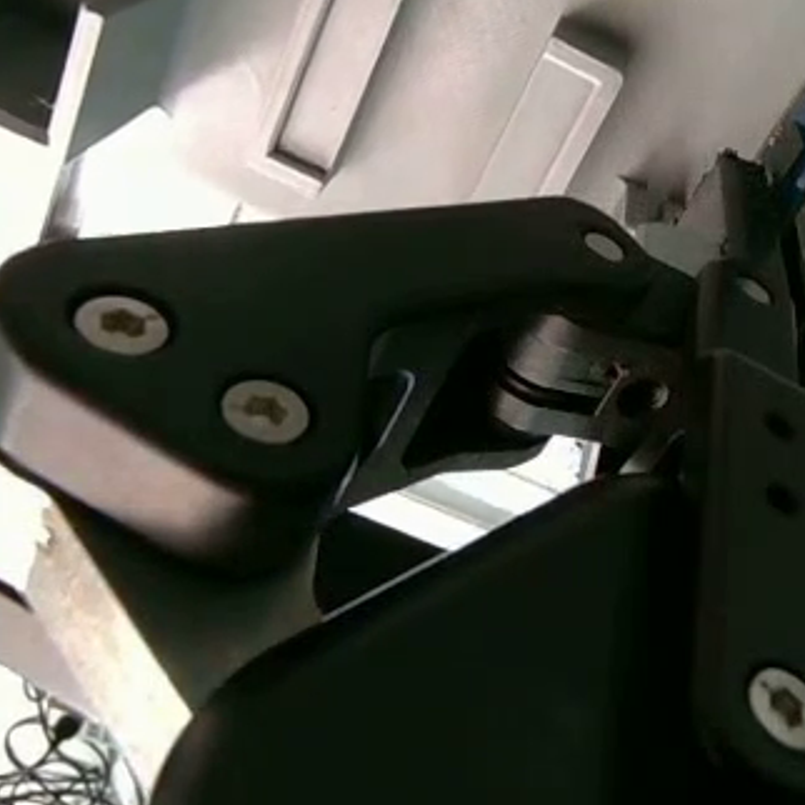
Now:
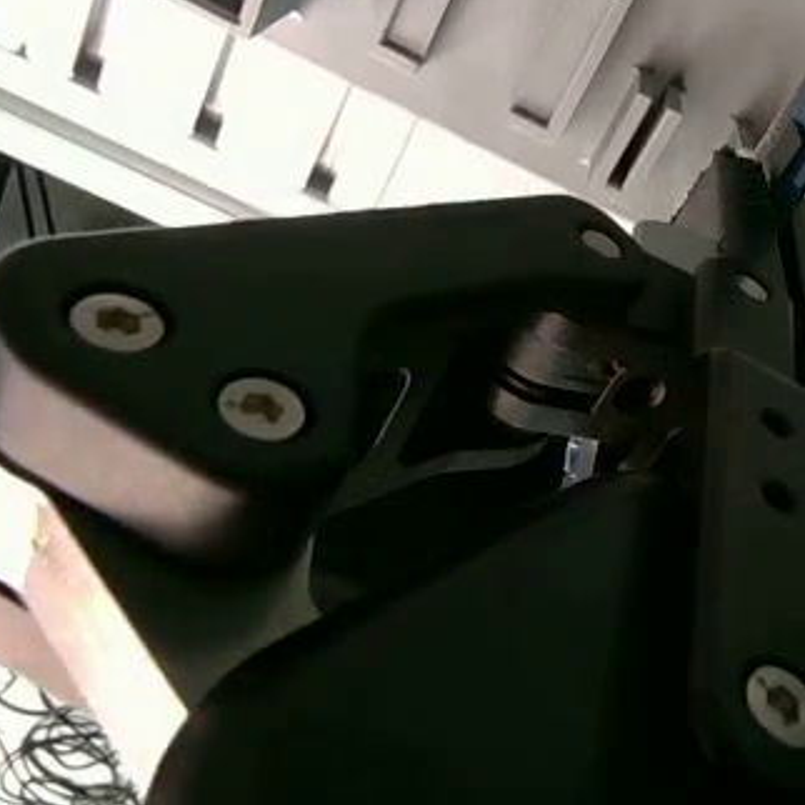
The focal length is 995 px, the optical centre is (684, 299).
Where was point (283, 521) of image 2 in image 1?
on the gripper
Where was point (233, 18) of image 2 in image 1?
[39, 135]
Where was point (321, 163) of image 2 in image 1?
hidden
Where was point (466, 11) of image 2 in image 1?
[389, 106]
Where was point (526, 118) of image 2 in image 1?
hidden
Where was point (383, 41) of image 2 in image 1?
[273, 150]
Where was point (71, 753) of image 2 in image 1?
out of view
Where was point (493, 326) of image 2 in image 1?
on the gripper
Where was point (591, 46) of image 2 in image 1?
[559, 156]
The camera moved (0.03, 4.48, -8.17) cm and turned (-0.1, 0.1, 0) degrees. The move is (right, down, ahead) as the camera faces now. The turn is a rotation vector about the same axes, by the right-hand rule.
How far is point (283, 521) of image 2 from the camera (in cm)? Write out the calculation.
In image 1: it moves with the camera, so can't triangulate
Depth by eye: about 7.2 cm
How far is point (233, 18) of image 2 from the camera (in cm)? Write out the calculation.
In image 1: (39, 135)
Lens distortion: too large to triangulate
Depth by eye: about 26.6 cm
